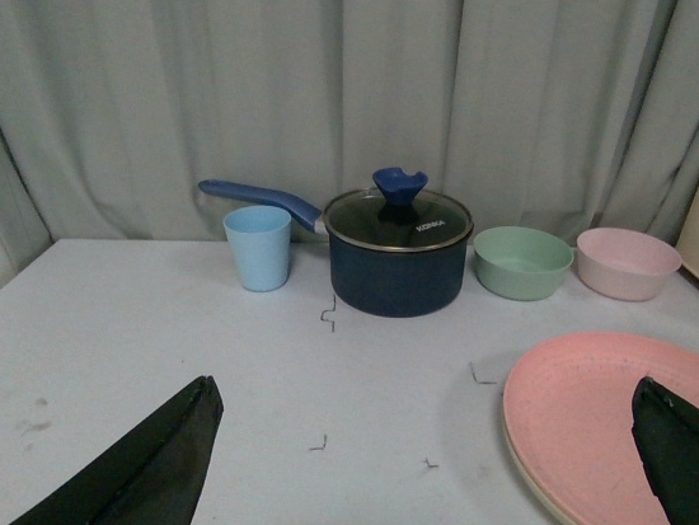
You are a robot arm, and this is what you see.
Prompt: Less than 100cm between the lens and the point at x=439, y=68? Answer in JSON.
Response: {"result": true}

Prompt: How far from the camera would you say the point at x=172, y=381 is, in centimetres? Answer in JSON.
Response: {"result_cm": 47.6}

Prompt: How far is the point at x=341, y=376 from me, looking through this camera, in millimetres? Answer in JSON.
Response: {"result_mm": 477}

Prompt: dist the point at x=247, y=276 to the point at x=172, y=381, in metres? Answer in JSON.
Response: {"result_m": 0.158}

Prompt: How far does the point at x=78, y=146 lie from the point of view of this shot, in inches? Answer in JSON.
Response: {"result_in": 24.9}

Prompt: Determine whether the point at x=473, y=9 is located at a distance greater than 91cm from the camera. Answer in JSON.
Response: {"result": false}

